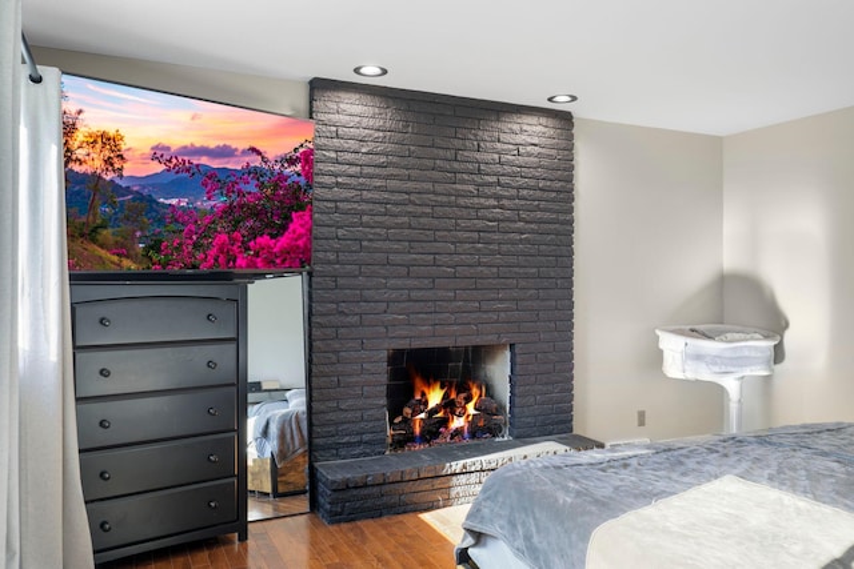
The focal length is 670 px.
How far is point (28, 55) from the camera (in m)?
2.340
